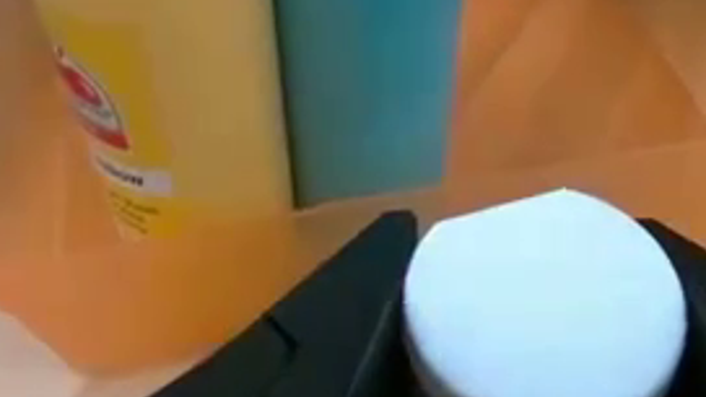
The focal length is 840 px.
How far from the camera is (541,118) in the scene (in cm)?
30.4

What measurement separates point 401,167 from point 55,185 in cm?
11.5

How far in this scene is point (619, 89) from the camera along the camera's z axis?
309mm

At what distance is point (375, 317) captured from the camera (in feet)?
0.254

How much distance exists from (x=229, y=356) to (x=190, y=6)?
0.366ft

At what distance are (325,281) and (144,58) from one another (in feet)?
0.345

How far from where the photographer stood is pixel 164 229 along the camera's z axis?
220 millimetres

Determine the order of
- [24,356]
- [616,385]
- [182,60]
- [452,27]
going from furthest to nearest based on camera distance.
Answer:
[24,356]
[452,27]
[182,60]
[616,385]

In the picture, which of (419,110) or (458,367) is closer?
(458,367)

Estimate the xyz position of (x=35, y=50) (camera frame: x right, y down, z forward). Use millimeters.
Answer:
(-103, -49, 282)

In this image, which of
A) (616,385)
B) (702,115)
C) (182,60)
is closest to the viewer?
(616,385)

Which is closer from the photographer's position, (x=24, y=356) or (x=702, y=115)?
(x=24, y=356)

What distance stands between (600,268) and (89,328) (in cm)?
17.9

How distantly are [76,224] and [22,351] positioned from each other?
40 mm

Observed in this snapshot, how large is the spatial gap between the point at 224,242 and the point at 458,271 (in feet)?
0.427

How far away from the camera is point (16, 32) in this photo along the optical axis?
270mm

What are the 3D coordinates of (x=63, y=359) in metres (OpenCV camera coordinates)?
(-0.079, 0.043, 0.247)

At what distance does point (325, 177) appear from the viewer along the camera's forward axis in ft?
0.752

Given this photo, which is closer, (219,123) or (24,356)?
(219,123)

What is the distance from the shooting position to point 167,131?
19.3cm

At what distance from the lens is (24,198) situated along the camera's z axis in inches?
9.79

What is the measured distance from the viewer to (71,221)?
0.906ft

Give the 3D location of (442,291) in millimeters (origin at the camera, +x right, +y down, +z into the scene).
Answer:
(9, 9, 83)
